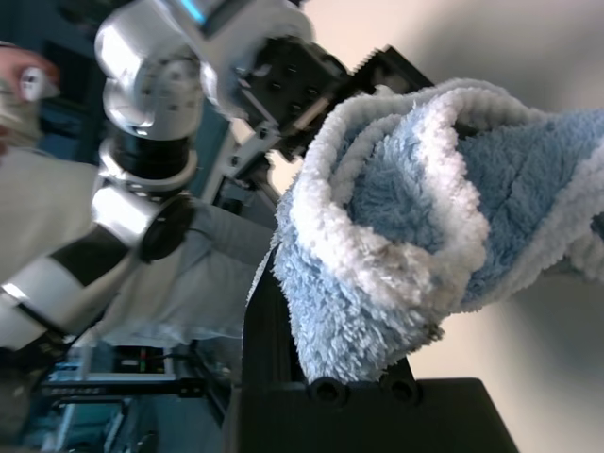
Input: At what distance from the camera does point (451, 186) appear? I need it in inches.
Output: 3 in.
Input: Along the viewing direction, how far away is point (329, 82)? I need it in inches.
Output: 7 in.
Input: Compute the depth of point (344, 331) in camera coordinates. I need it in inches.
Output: 3 in.
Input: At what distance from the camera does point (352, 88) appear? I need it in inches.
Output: 7 in.
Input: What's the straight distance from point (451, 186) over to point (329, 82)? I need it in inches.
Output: 5 in.
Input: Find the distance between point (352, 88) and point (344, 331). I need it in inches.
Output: 6 in.
